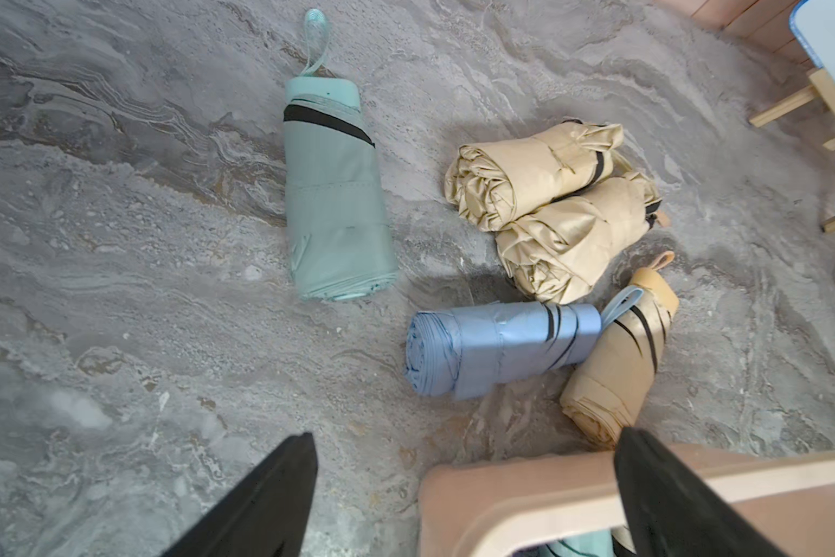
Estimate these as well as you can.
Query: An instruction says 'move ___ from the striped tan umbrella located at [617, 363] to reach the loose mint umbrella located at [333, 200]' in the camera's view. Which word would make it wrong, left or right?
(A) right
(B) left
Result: A
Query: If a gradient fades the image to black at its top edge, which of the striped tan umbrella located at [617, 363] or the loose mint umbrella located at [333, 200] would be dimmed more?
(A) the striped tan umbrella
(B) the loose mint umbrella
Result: B
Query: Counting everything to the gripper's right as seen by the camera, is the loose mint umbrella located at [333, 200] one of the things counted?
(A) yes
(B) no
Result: B
